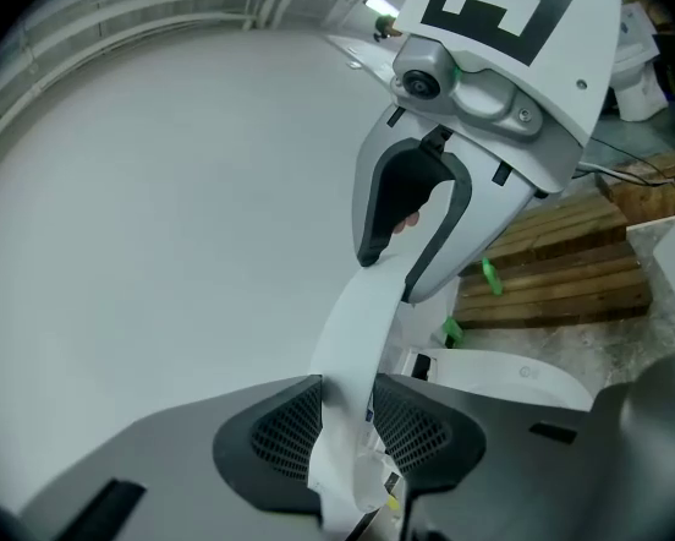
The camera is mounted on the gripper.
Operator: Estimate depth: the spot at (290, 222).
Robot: Estimated at 62.9 centimetres.
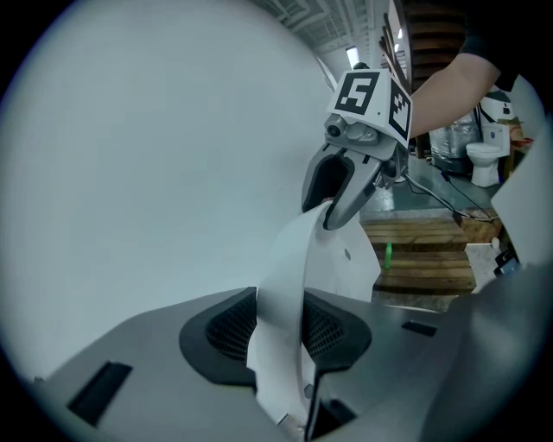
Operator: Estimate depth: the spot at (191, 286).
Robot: Estimated at 15.4 centimetres.
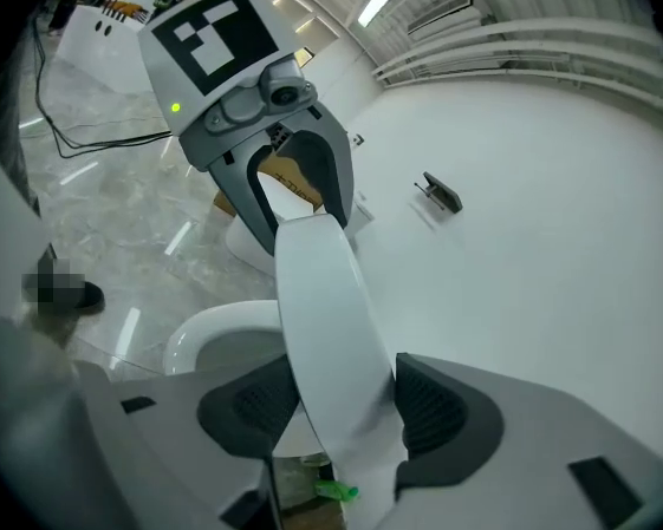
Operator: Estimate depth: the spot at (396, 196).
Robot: Estimated at 106.6 centimetres.
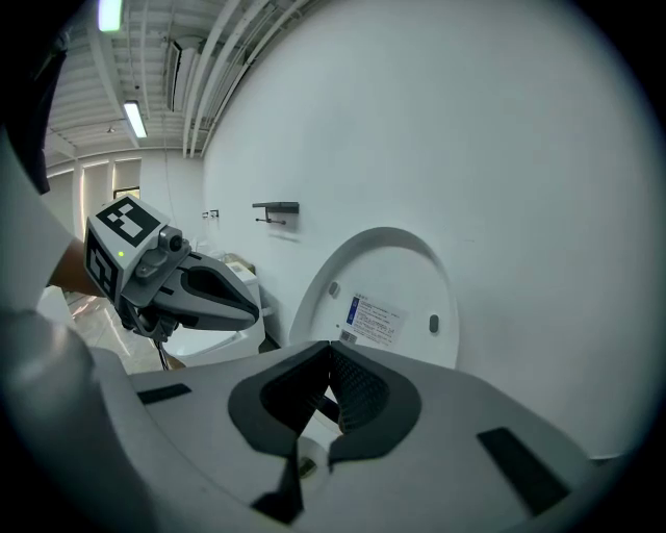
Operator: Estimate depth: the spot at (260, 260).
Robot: Estimated at 103.4 centimetres.
